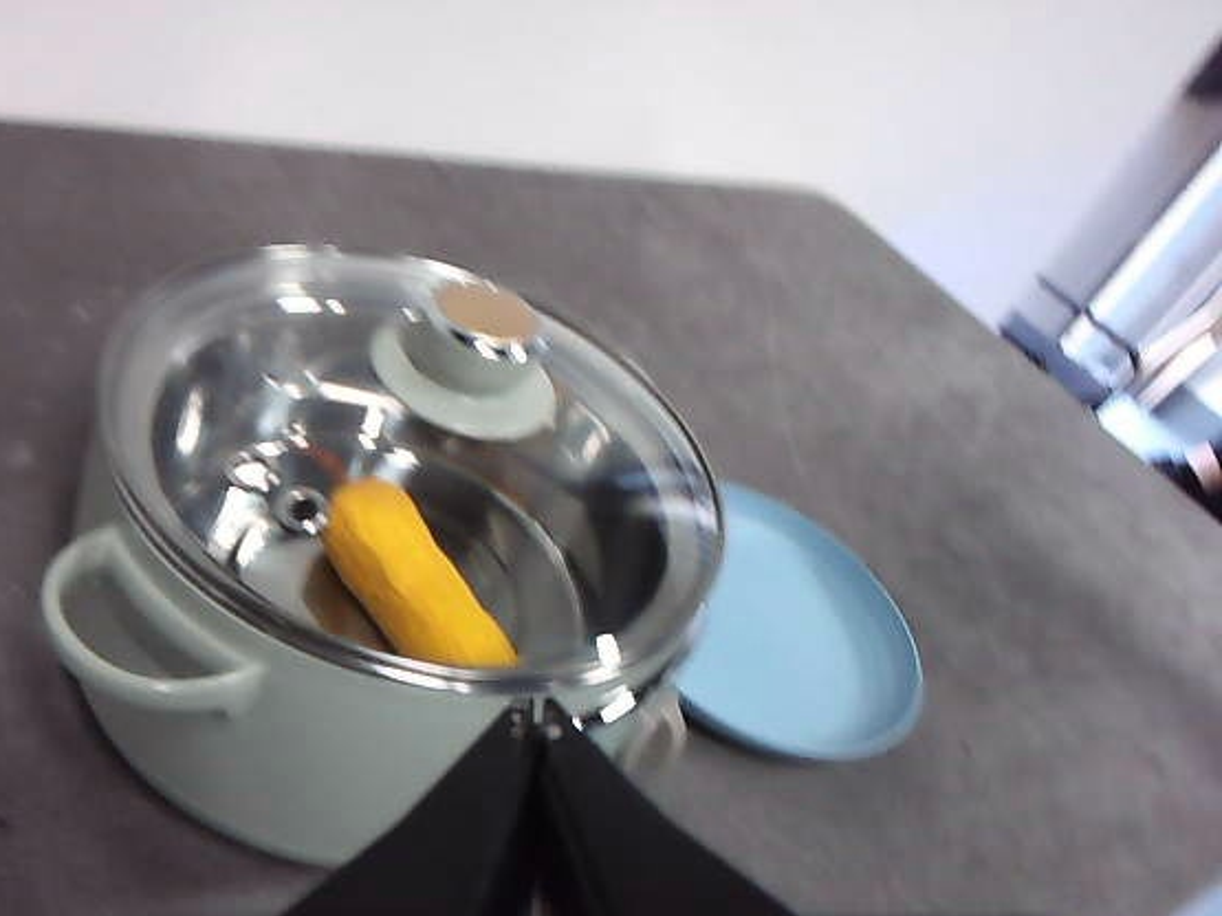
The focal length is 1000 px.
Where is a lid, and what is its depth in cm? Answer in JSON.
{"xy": [280, 373], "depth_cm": 41.3}
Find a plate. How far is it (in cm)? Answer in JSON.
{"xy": [804, 670], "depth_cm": 55.8}
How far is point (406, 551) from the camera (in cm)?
40.6
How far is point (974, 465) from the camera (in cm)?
81.8
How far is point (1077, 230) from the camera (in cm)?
158.4
